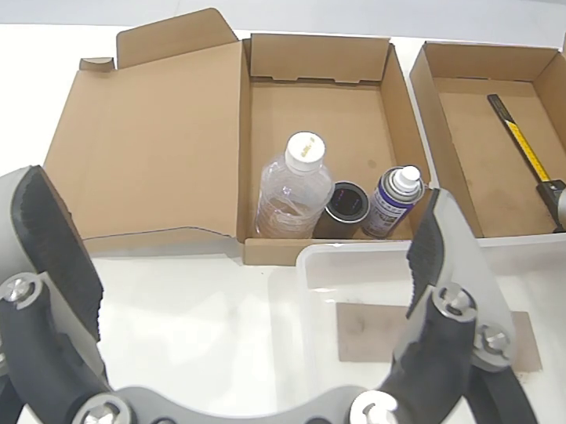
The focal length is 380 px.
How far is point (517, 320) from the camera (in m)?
0.396
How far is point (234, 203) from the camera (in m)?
0.398
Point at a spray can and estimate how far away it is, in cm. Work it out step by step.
Location: (400, 188)
Edges: (375, 188), (407, 213)
Span in pixels = sqrt((407 - 375)^2 + (213 - 188)^2) = 41 px
Real span: about 4.1 cm
Distance from the camera = focal length * real span / span in pixels = 380 * 4.1 / 41 = 38.0 cm
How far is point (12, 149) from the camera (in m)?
0.520
